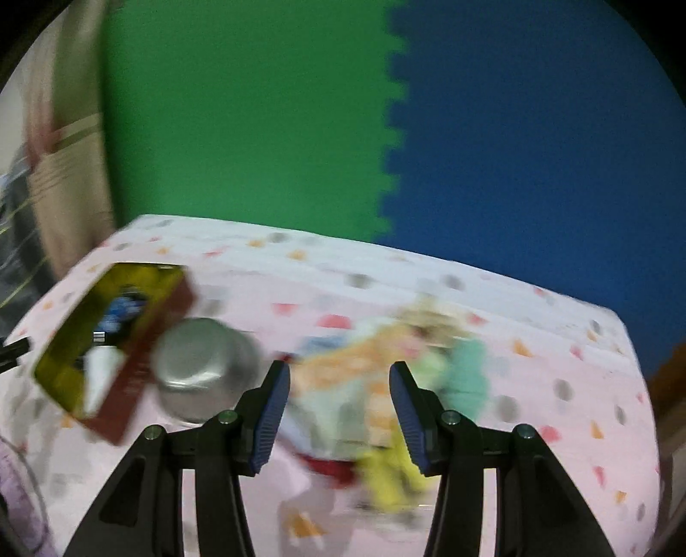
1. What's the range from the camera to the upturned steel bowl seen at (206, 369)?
20.2 centimeters
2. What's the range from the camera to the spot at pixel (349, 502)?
15.9 centimeters
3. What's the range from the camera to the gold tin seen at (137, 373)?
20.3 centimeters
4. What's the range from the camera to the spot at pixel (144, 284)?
32.8 centimeters
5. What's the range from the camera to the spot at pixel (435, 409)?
8.2 centimeters
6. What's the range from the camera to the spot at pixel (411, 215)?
39.3 centimeters
